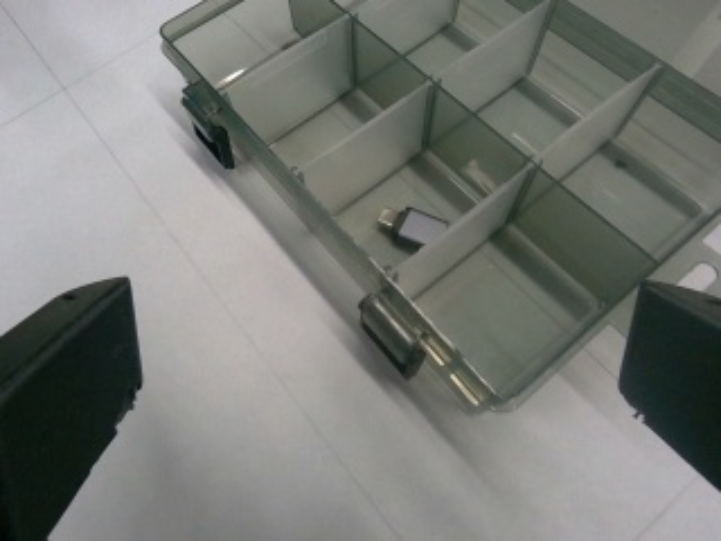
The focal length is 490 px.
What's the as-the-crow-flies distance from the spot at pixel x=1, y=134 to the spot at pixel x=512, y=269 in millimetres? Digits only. 250
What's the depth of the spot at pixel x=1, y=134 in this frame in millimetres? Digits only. 232
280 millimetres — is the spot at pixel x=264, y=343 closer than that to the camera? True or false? true
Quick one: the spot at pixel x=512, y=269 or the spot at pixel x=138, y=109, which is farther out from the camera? spot at pixel x=138, y=109
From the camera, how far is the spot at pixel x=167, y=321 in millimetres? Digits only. 191
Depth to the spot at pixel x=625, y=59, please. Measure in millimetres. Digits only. 186
